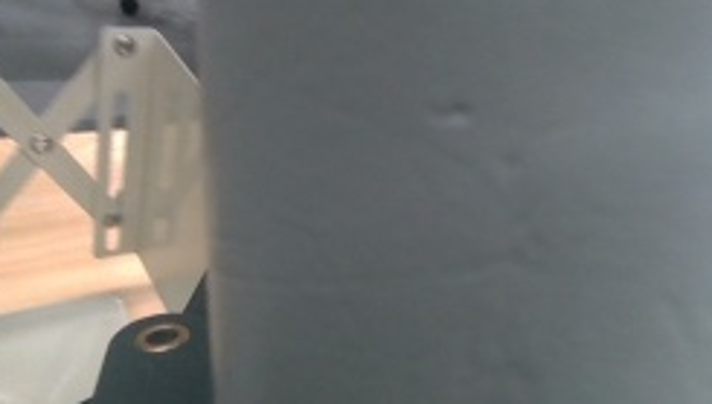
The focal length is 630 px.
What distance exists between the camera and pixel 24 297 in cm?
34.3

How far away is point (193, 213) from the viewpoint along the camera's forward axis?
30.9cm

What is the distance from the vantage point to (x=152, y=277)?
346 mm

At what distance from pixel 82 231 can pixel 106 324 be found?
7.8 cm

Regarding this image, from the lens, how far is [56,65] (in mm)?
1644

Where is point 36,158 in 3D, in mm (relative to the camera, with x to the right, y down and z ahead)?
(-146, -20, 290)

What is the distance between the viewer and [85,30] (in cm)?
182.4

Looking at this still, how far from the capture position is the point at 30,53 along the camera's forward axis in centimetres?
165.1

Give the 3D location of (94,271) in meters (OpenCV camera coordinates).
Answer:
(-0.153, 0.041, 0.371)

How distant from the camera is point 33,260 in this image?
36.5cm

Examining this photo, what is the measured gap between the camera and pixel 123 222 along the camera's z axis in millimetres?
335

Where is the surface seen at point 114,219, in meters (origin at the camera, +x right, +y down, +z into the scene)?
(-0.126, 0.009, 0.333)

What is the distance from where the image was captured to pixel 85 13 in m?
1.911
